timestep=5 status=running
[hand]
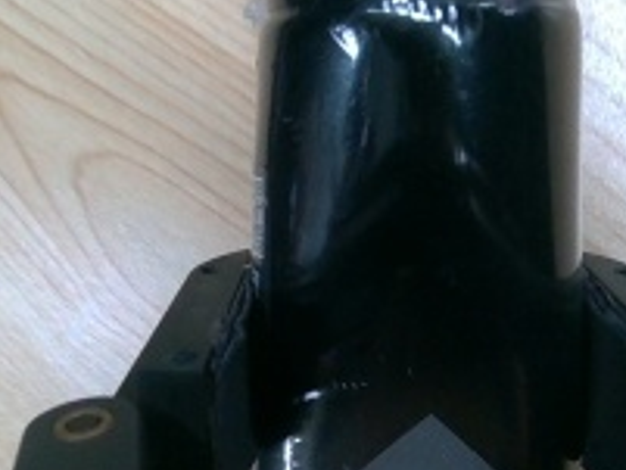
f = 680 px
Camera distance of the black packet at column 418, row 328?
3.0 in
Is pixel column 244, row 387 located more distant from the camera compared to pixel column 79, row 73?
no
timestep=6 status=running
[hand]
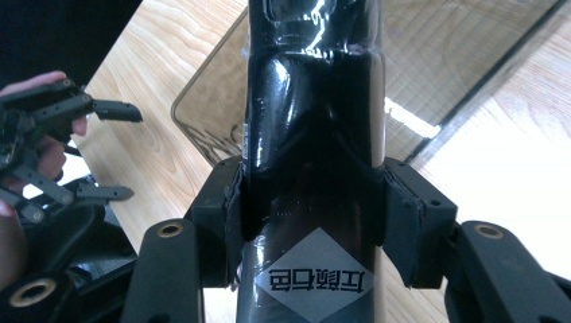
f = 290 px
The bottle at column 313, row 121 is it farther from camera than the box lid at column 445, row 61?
no
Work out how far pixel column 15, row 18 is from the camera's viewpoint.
33.9 in
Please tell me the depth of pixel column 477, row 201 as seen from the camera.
7.7 in
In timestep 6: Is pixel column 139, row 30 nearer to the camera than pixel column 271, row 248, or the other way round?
pixel column 271, row 248
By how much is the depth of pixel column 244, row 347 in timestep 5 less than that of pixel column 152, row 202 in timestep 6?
9.6 in
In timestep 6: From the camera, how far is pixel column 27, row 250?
16.5 in
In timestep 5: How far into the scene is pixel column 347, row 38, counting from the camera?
3.0 in
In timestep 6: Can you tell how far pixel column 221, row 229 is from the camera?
2.8 in
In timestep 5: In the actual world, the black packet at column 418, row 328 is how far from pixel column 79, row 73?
3.8 in
